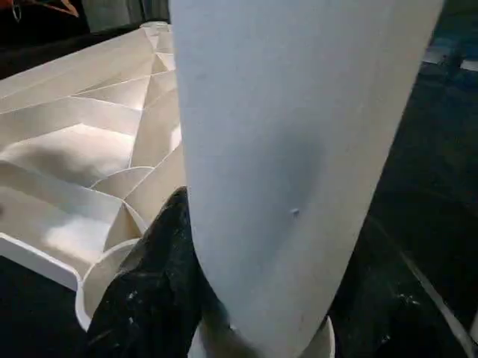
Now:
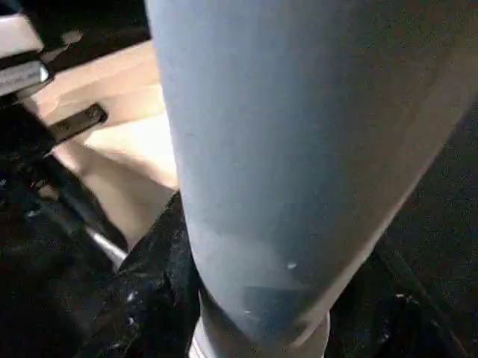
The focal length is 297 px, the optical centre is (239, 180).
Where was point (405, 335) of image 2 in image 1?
on the gripper
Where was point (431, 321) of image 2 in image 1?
on the gripper
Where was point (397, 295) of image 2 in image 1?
on the gripper
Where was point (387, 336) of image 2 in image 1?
on the gripper
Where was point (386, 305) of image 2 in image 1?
on the gripper
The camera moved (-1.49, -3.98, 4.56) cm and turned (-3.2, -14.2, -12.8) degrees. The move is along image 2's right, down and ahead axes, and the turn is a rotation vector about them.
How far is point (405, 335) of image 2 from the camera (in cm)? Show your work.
Same point in image 1: it moves with the camera, so can't triangulate
Depth ≈ 6.4 cm
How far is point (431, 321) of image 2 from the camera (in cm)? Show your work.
Same point in image 1: it moves with the camera, so can't triangulate
Depth ≈ 6.0 cm
